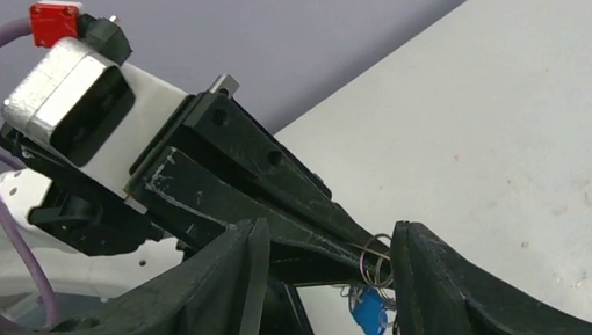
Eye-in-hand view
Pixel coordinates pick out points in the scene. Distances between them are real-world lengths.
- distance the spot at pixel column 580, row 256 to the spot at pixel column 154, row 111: 0.409 meters.
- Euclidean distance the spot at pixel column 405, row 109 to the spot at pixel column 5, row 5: 0.478 meters.
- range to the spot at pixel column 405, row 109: 0.665 meters.
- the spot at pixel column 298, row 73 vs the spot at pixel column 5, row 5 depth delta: 0.179 meters.
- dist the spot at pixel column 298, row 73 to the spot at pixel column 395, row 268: 0.621 meters.
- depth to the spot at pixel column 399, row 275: 0.131 meters.
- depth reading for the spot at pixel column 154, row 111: 0.241 meters.
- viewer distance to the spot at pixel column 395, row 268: 0.141 meters.
